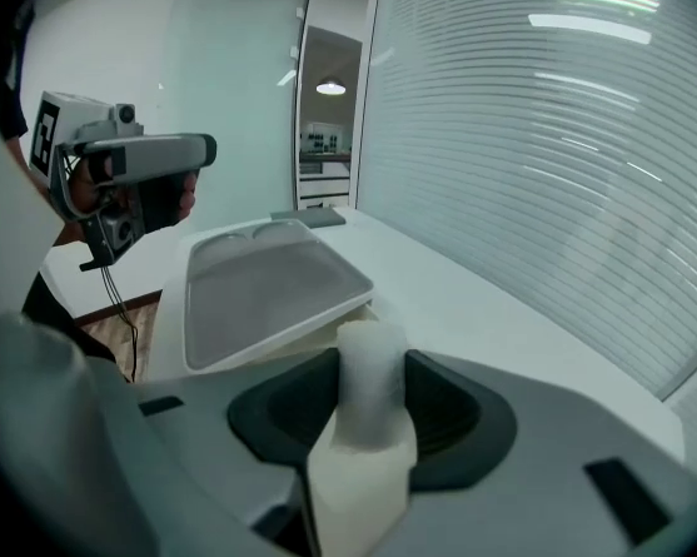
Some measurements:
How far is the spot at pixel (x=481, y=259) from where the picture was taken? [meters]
Roughly 0.366 m

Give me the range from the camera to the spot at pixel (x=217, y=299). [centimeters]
Roughly 17.6 cm

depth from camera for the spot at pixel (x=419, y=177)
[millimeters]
Roughly 432 mm

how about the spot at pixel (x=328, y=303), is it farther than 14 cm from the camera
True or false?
True

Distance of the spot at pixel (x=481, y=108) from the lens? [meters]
Roughly 0.233 m

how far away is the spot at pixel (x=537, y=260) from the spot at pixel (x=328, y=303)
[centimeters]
Roughly 39.2 cm

